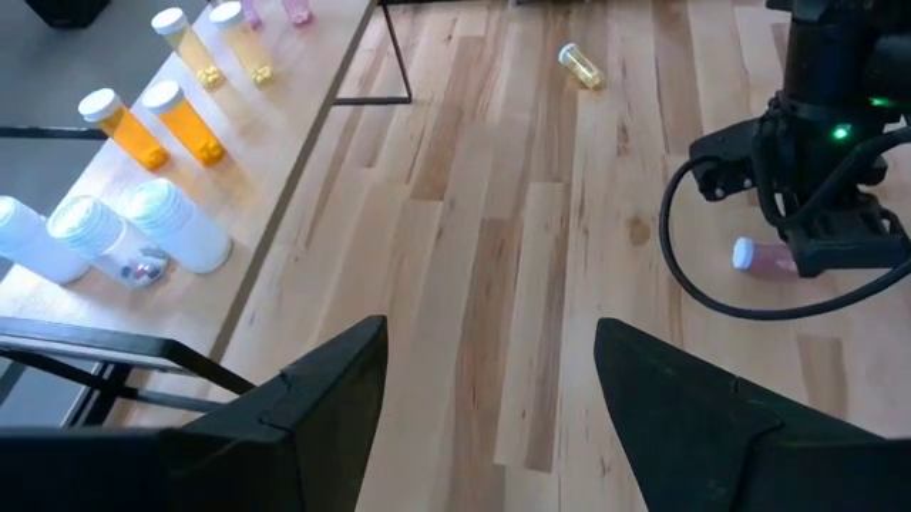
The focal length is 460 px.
How far does the hand need to go straight ahead to be even with the white cap at [100, 104]?
A) 50 cm
B) 103 cm
C) 24 cm
C) 24 cm
Could you estimate how far the pink bottle at [763, 260] is from the fingertips of the gripper?
A) 79 cm
B) 169 cm
C) 37 cm
C) 37 cm
Work out whether, in its camera frame, the gripper shifts up or down to point straight at the white cap at [100, 104].
A) up
B) down
A) up
How far should you strafe to line up with the white cap at [100, 104]?
A) 26 cm right
B) 26 cm left
B) 26 cm left
